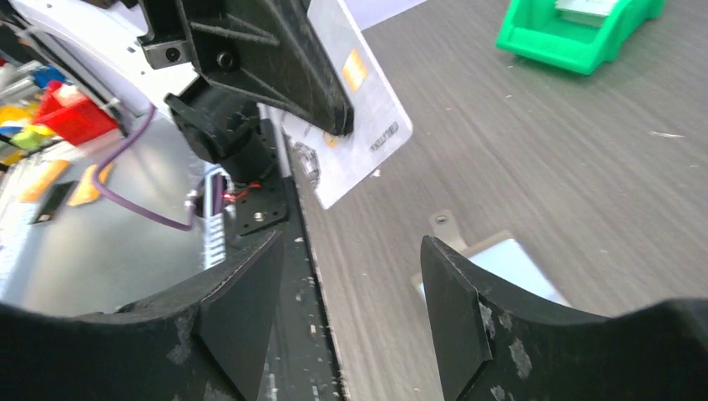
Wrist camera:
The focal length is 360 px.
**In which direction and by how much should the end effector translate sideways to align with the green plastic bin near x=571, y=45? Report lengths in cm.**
Right: 24.0 centimeters

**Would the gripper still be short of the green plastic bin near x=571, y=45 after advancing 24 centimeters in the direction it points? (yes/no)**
Yes

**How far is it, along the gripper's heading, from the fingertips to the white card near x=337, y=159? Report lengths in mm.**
Approximately 14 millimeters

